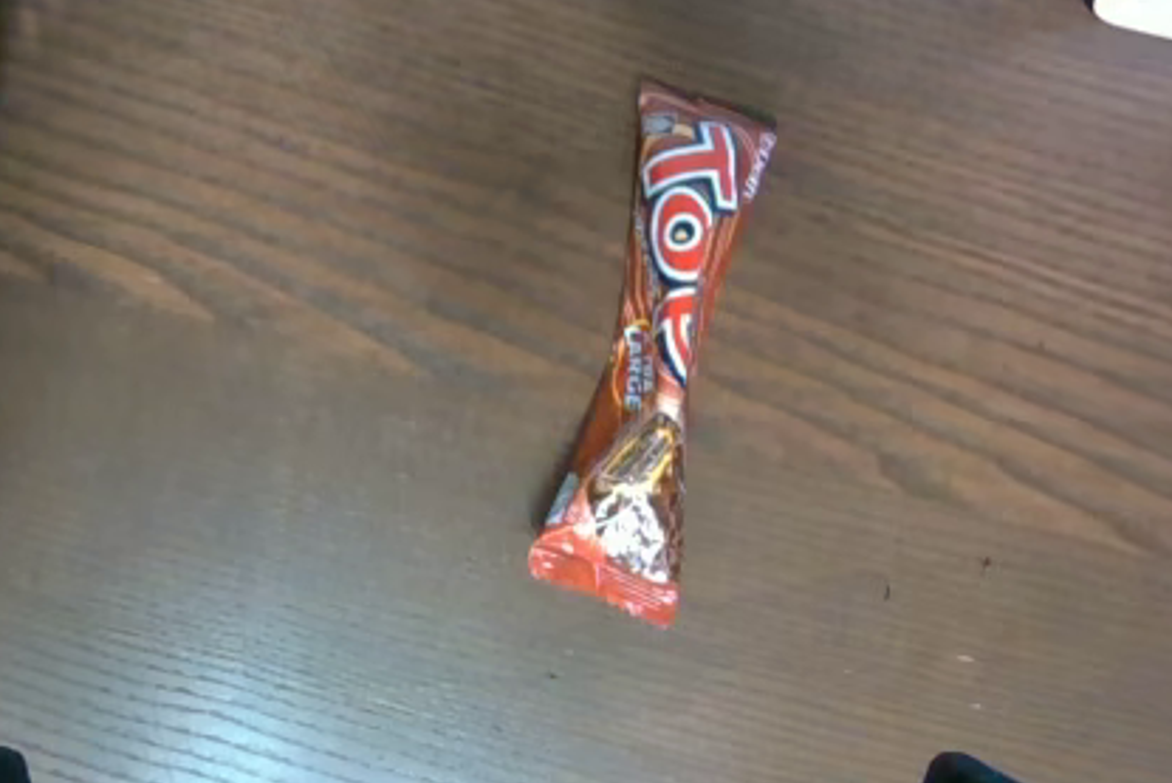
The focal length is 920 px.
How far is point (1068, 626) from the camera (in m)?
0.334
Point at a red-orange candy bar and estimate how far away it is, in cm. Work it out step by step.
Pixel: (608, 544)
Edge pixels: (599, 596), (715, 107)
Apparent size = √((715 − 599)² + (596 − 107)²) = 503 px
Actual size ≈ 16.9 cm
Depth = focal length × actual size / apparent size = 920 × 16.9 / 503 = 30.9 cm
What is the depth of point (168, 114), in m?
0.318
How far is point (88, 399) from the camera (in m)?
0.319
